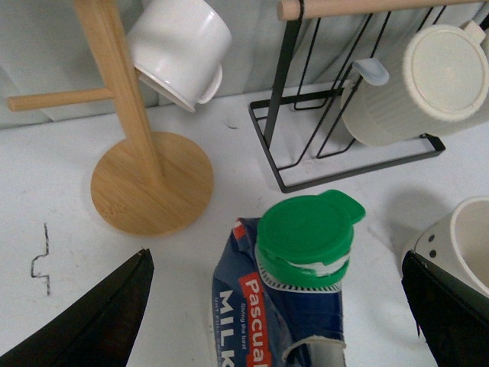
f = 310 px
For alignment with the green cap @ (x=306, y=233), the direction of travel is right.
